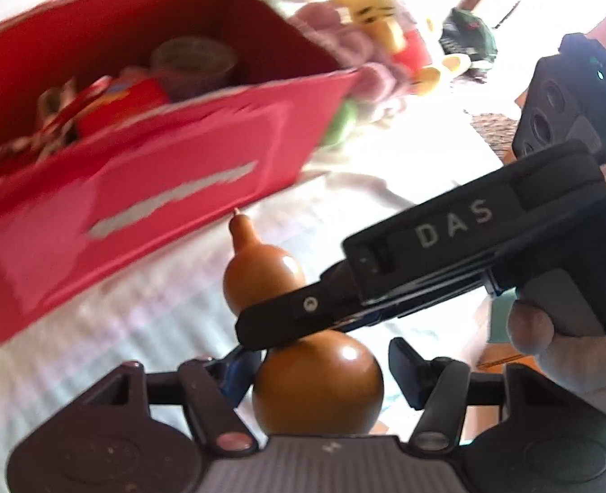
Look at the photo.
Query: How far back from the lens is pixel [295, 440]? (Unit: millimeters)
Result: 60 mm
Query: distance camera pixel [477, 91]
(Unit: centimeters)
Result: 107.6 cm
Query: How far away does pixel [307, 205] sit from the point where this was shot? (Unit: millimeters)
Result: 356 mm
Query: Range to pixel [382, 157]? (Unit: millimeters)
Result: 443 mm
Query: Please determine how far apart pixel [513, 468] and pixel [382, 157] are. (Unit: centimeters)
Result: 43.9 cm
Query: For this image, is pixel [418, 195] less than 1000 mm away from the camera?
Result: Yes
